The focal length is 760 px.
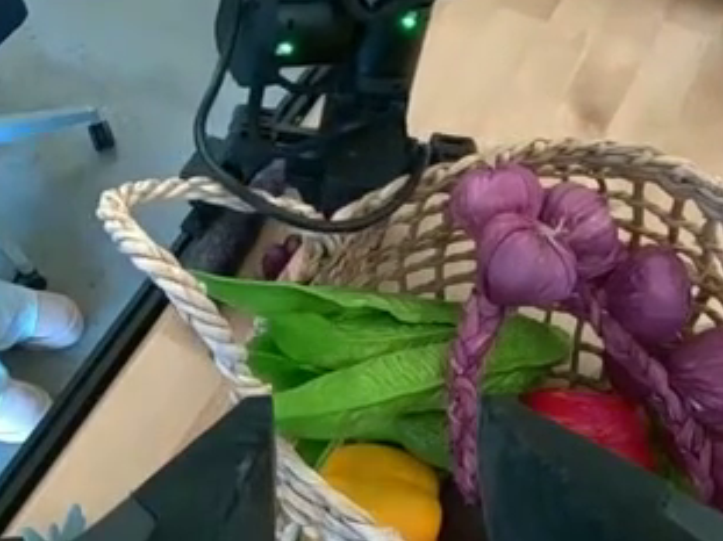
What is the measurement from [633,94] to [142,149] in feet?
4.335

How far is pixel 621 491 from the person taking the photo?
0.075 metres

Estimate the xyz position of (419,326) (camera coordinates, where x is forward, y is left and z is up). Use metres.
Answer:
(0.404, -0.030, -0.030)

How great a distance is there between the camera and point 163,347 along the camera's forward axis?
1.873 ft

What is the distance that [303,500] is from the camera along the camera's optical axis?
310mm

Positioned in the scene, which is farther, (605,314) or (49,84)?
(49,84)

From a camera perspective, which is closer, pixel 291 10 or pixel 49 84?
pixel 291 10

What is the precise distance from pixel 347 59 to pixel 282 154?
0.072 metres

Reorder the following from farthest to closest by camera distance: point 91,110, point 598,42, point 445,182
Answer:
point 91,110 → point 598,42 → point 445,182

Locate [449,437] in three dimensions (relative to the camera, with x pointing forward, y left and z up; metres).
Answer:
(0.375, -0.043, -0.084)

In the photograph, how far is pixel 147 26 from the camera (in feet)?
6.439

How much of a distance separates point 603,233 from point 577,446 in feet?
1.083

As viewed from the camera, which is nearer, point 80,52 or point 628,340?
point 628,340

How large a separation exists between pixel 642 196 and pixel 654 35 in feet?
1.148

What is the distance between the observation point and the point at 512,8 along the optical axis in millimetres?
742

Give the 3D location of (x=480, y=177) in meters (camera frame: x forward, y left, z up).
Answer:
(0.401, -0.061, 0.048)

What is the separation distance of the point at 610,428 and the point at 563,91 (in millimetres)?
346

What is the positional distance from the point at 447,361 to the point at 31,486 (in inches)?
13.24

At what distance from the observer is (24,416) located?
1349 mm

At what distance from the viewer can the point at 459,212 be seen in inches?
15.84

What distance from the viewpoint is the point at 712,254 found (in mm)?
429

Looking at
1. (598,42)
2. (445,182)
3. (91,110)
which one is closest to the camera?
(445,182)

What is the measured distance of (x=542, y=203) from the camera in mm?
406
